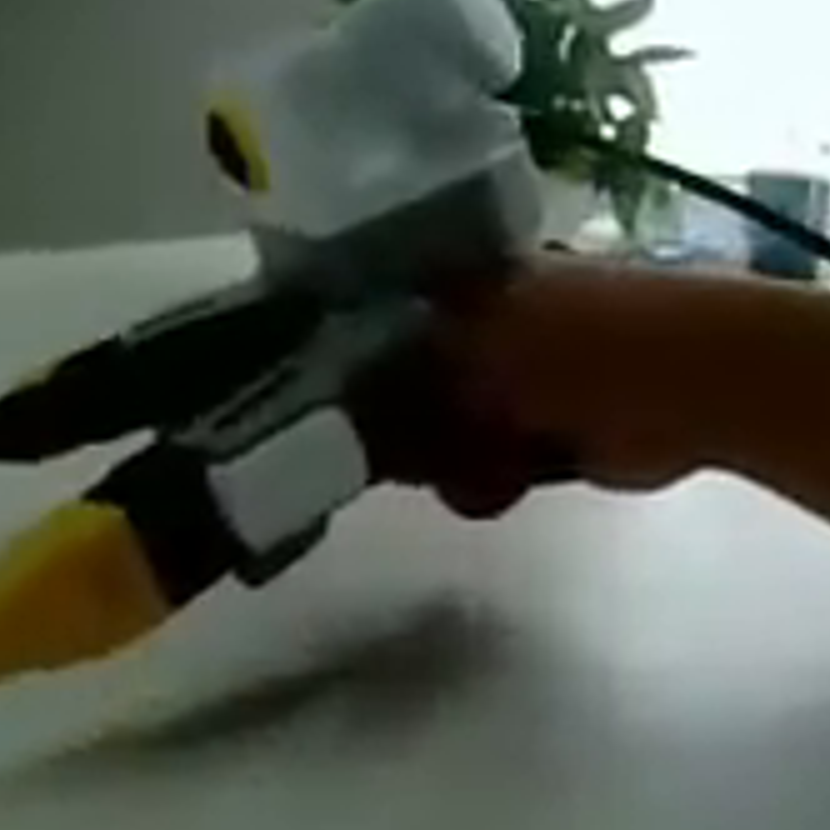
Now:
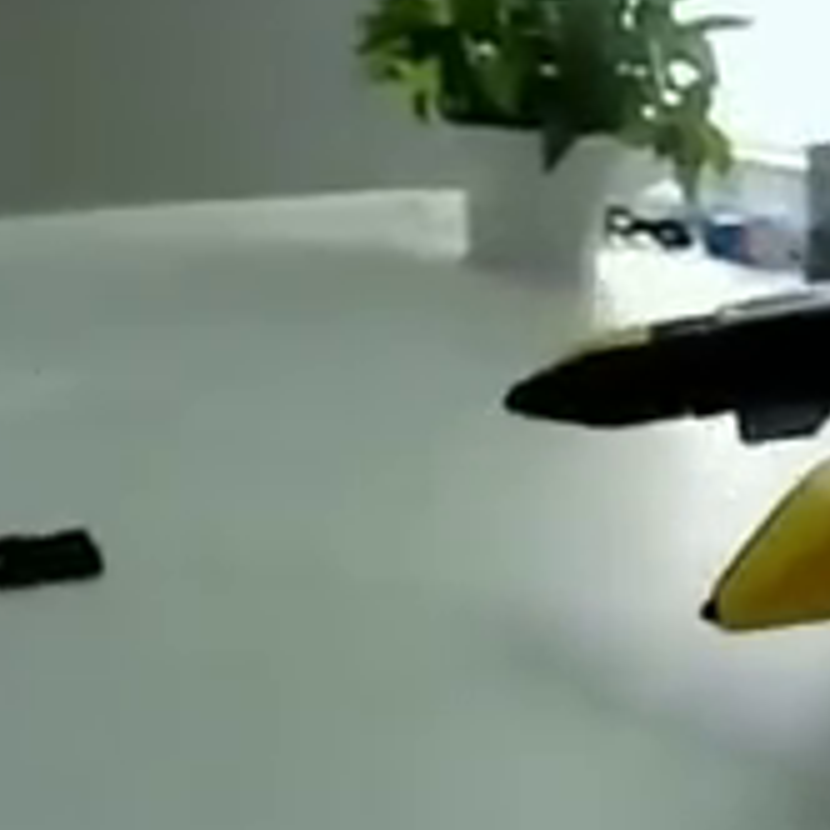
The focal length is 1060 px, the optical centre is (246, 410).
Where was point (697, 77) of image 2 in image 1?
[634, 110]
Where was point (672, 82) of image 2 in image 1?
[609, 115]
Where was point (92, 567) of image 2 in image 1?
hidden
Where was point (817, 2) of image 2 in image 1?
[757, 32]
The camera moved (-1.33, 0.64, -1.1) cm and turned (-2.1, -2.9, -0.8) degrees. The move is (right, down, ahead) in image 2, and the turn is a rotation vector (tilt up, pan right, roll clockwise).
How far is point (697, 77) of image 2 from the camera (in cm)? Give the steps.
Match in image 1: (634, 110)
Lens distortion: too large to triangulate
Depth ≈ 88.0 cm
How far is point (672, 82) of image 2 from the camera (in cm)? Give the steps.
Match in image 1: (609, 115)
Lens distortion: too large to triangulate
Depth ≈ 88.4 cm
